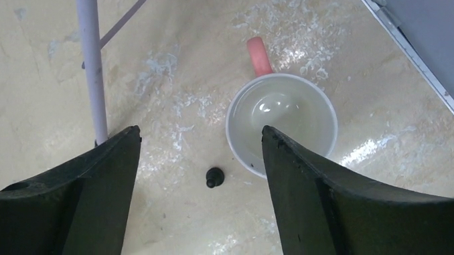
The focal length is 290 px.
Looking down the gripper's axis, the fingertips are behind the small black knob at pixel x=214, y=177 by 0.07 m.
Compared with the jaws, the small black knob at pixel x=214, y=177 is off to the right.
